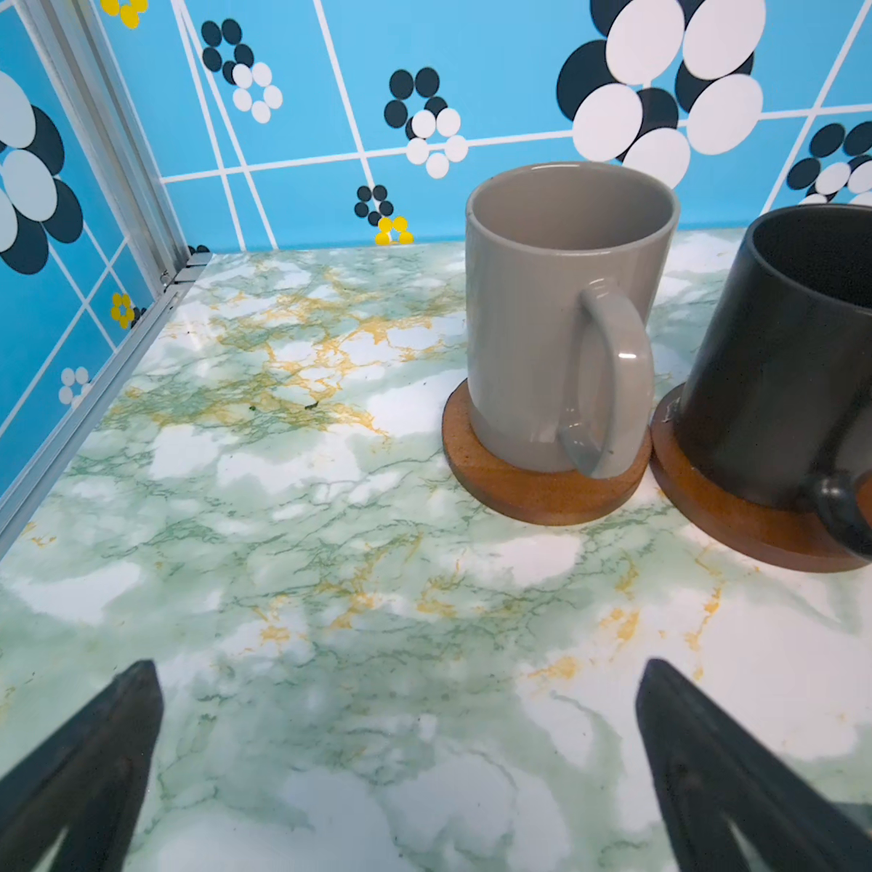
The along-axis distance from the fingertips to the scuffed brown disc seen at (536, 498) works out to 132 millimeters.
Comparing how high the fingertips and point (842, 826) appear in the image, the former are higher.
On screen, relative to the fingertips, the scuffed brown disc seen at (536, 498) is higher.
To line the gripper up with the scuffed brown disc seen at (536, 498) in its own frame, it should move 72 millimeters right and 58 millimeters down.
